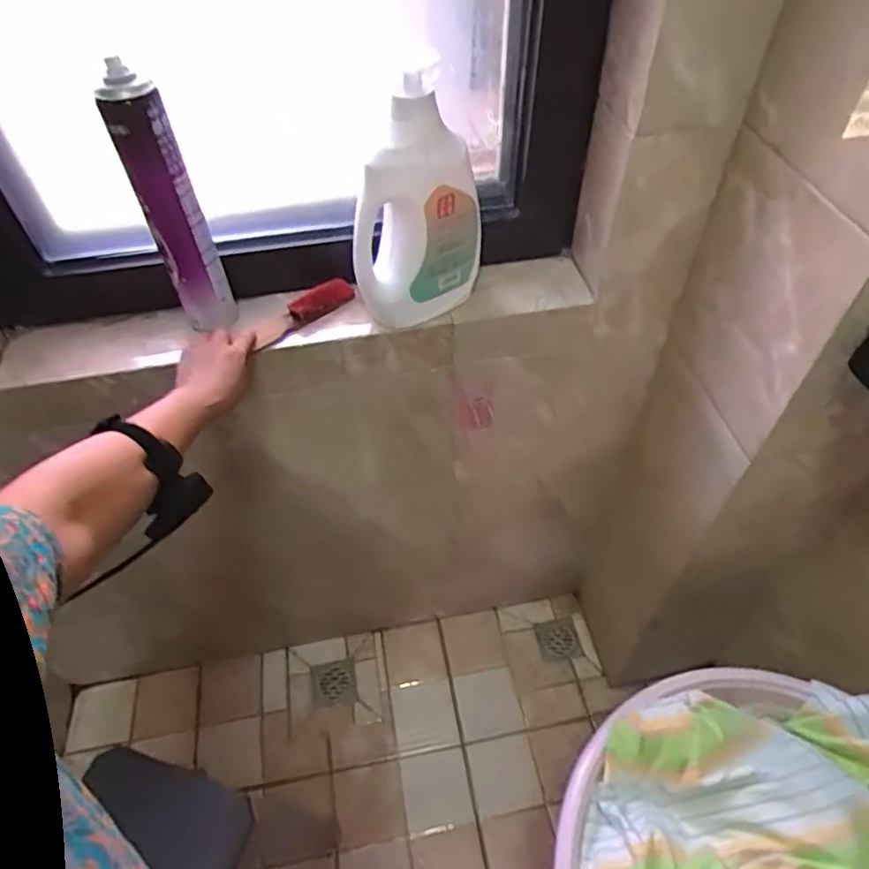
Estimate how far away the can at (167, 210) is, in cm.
70.2
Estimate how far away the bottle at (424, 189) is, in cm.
72.6
